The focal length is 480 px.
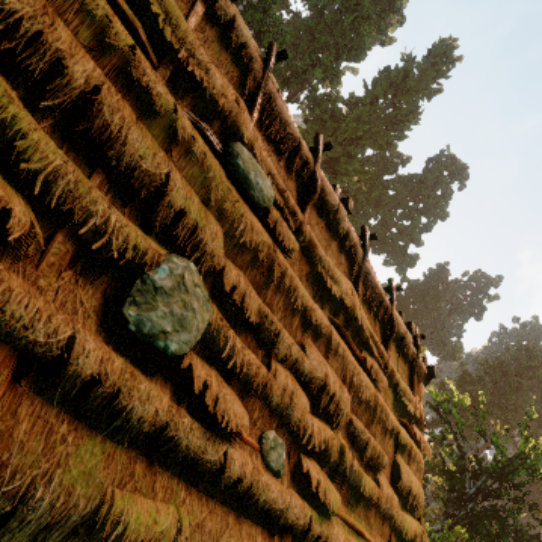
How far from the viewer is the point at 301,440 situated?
627 centimetres

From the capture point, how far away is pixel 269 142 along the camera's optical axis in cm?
701

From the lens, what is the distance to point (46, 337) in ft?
10.1

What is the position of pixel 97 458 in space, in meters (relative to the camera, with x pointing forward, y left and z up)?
(3.43, 1.28, -1.38)

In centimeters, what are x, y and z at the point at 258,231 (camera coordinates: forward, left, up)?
(588, 16, 47)

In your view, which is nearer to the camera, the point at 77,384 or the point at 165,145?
the point at 77,384

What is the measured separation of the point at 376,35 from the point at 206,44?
4933cm

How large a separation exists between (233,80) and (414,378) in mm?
8055

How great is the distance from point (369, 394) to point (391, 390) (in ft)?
6.73

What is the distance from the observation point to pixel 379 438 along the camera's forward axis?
8869 millimetres

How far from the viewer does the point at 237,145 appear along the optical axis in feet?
18.5

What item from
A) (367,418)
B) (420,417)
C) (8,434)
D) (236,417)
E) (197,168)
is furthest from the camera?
(420,417)

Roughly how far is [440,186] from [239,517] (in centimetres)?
5557

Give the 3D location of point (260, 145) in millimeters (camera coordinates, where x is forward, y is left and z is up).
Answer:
(6449, 153, 1645)

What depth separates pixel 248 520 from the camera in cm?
495

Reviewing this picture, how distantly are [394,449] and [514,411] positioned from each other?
54.1 metres

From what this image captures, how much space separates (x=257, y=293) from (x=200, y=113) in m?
2.20

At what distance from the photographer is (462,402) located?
96.4ft

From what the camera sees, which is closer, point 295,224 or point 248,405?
point 248,405

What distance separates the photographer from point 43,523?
305 centimetres

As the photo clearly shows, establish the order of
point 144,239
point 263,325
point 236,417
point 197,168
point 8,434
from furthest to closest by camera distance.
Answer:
1. point 263,325
2. point 197,168
3. point 236,417
4. point 144,239
5. point 8,434

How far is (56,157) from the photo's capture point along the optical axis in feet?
11.3

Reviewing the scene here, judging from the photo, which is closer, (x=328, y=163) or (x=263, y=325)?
(x=263, y=325)
